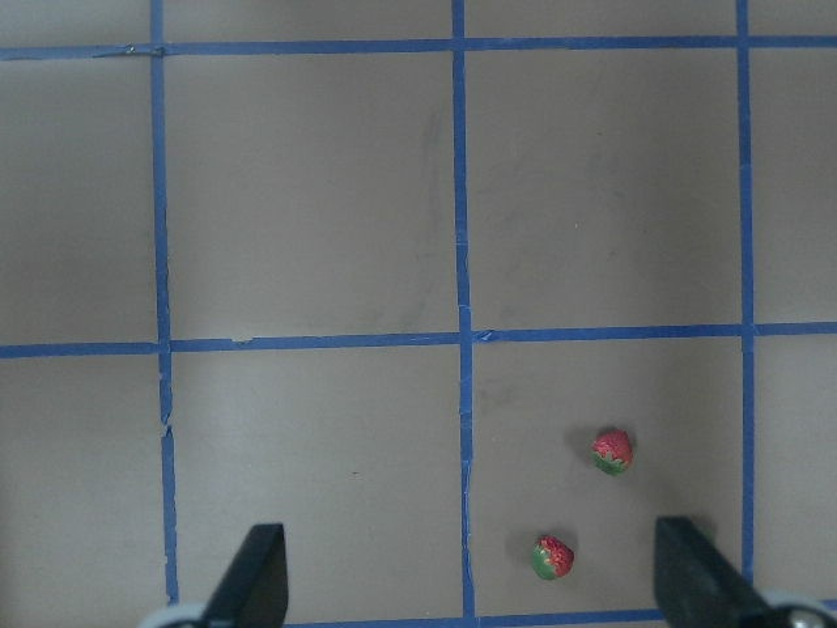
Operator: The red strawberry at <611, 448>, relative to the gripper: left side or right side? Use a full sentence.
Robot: To grasp the red strawberry at <611, 448>, the jaws have to slide right.
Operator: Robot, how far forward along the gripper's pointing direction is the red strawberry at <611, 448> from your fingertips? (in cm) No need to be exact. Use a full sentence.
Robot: In the pointing direction, the distance still to close between the jaws and the red strawberry at <611, 448> is 32 centimetres.
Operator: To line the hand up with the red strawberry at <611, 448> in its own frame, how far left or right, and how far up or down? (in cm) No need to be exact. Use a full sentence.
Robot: The sideways and vertical offset from the gripper's axis to the red strawberry at <611, 448> is 14 centimetres to the right and 8 centimetres down.
